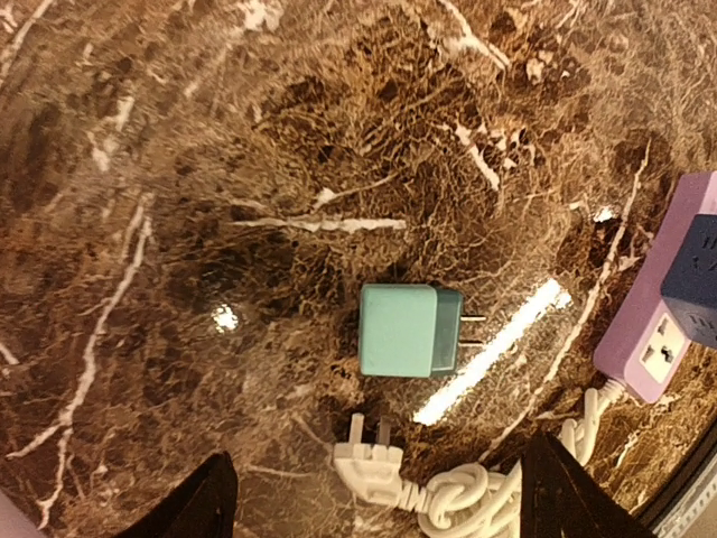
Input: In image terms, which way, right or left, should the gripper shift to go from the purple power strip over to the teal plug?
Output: Left
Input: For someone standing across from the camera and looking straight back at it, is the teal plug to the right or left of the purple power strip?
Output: Right
